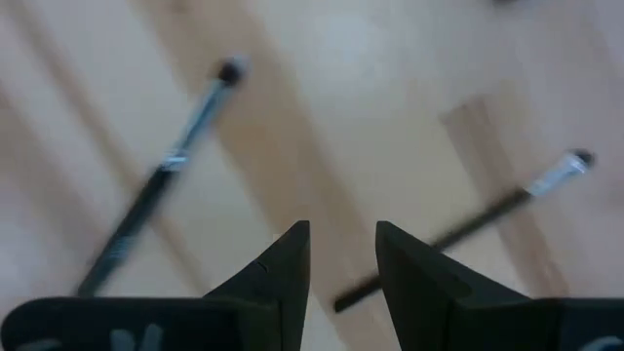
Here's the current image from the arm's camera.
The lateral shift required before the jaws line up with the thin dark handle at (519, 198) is 9 centimetres right.
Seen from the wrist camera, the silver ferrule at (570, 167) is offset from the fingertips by 11 centimetres right.
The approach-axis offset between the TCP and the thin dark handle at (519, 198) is 4 centimetres.
